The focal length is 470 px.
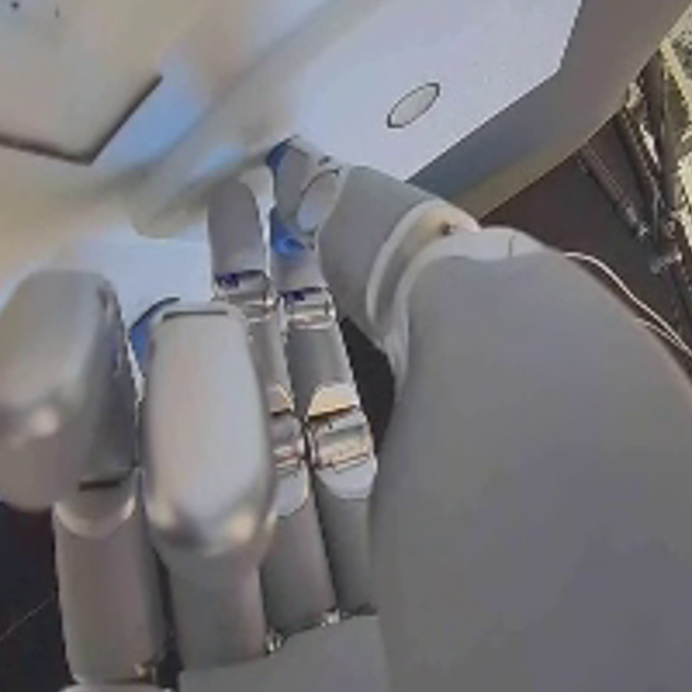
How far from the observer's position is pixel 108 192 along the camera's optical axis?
107mm

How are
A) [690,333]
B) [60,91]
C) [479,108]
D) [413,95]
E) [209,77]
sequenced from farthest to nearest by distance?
[690,333]
[479,108]
[413,95]
[209,77]
[60,91]

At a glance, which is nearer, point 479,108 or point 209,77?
point 209,77

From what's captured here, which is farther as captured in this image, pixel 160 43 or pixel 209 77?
pixel 209 77

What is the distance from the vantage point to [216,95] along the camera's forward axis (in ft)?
0.324

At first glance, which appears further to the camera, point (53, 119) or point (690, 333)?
point (690, 333)

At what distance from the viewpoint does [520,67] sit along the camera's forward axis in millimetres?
198

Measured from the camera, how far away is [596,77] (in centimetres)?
29.7

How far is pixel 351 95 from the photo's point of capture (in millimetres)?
135

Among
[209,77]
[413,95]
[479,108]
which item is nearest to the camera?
[209,77]

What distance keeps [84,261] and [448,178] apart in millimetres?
248

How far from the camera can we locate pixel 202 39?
0.267 ft

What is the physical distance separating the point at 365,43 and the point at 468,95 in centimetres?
9.6

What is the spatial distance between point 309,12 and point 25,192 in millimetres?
68

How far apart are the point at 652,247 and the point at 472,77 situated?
0.606 metres

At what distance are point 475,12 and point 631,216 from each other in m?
0.632

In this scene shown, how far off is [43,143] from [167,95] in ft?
0.118

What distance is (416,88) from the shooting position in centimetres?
15.5

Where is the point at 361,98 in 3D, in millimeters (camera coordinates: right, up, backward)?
(4, 63, -140)

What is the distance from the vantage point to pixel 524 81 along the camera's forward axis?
0.710 feet

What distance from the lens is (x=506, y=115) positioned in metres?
0.258

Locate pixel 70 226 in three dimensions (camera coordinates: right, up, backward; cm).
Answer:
(-7.1, 2.4, -10.9)

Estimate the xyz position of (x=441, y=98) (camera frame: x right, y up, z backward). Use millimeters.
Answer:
(37, 81, -177)
